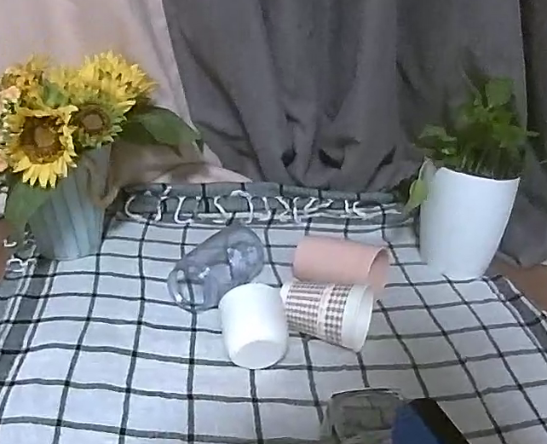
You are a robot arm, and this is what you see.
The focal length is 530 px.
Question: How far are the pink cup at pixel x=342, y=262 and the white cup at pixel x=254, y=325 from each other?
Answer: ~16.7 cm

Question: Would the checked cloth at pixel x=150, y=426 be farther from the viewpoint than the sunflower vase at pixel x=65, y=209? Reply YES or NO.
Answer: NO

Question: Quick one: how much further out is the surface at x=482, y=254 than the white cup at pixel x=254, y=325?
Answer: ~20.2 cm

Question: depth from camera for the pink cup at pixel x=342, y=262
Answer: ~61.2 cm

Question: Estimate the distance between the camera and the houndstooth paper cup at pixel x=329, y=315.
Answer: ~52.5 cm

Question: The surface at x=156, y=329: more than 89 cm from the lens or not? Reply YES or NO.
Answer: NO

